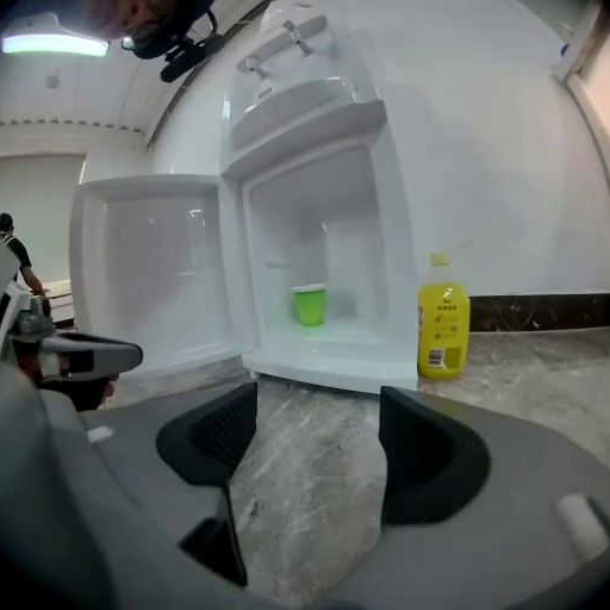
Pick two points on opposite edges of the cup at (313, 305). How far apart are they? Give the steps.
Physical span ~ 6.3 cm
Edge pixels: (294, 305), (325, 305)
Span in pixels = 325 - 294 = 31 px
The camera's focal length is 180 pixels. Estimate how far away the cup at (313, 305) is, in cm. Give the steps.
Depth = focal length * physical span / span in pixels = 180 * 6.3 / 31 = 36.6 cm
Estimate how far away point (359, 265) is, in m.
0.396
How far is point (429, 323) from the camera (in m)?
0.246
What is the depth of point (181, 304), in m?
0.278
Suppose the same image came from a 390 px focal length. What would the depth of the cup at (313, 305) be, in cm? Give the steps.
Depth = focal length * physical span / span in pixels = 390 * 6.3 / 31 = 79.3 cm
